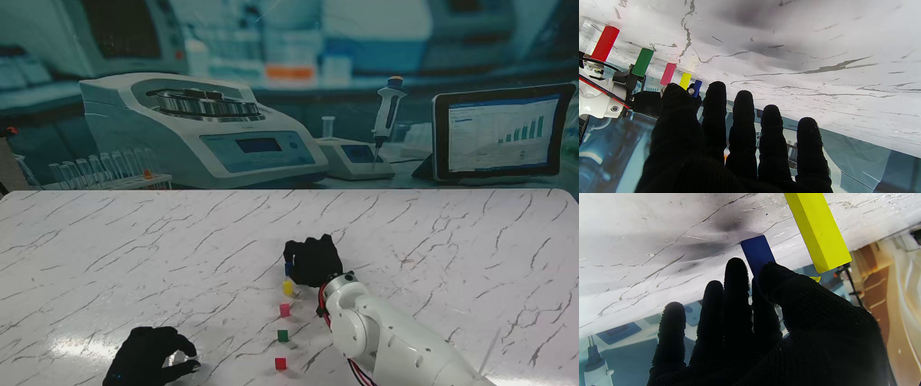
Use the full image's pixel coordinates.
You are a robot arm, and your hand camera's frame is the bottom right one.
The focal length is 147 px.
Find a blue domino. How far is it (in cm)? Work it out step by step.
Position in the image: (756, 253)
Endpoints: (747, 260), (771, 251)
Size in the image = sqrt((771 - 747)**2 + (260 - 251)**2) = 26 px
Real size ~ 2.0 cm
Depth = focal length * real size / size in the image = 147 * 2.0 / 26 = 11.3 cm
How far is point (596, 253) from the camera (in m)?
0.066
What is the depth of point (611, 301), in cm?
13.4
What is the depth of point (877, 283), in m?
1.122
